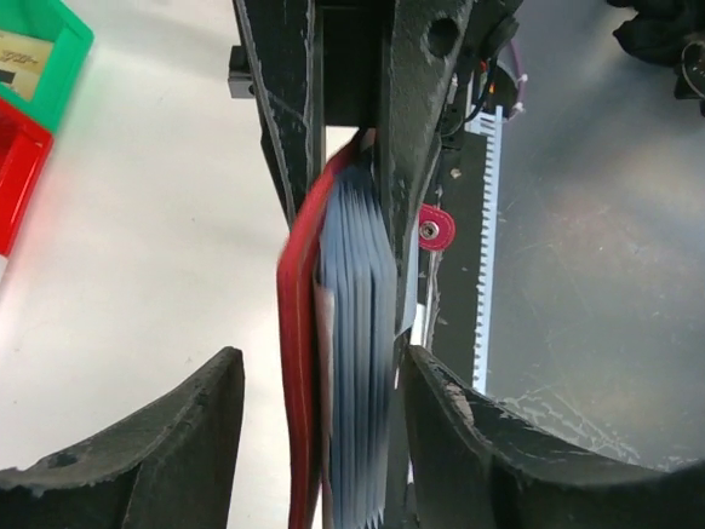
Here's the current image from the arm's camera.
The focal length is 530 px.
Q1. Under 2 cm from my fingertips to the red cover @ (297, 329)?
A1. No

